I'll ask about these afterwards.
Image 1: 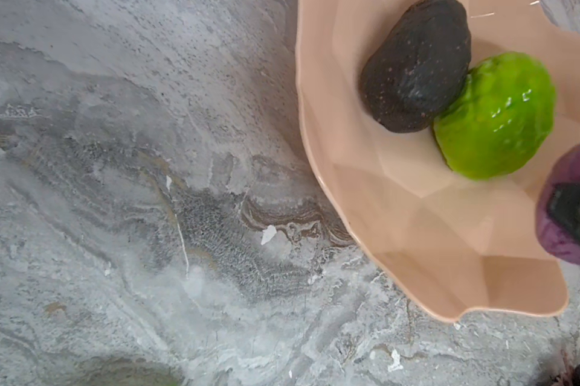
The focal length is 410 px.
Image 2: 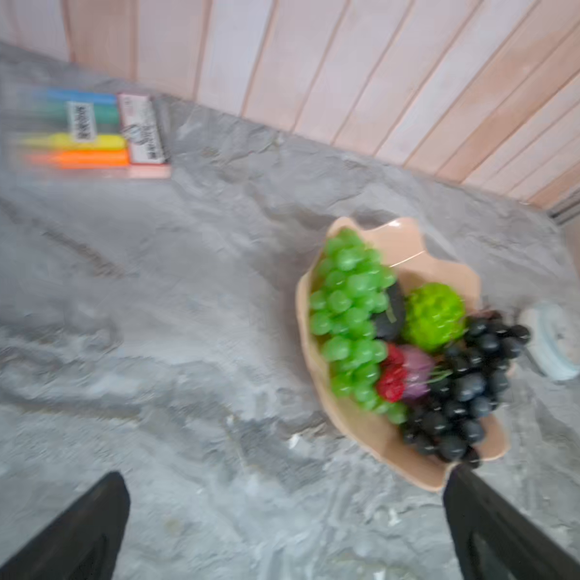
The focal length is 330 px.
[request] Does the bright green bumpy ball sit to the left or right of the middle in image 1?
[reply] right
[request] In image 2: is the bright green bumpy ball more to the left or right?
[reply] right
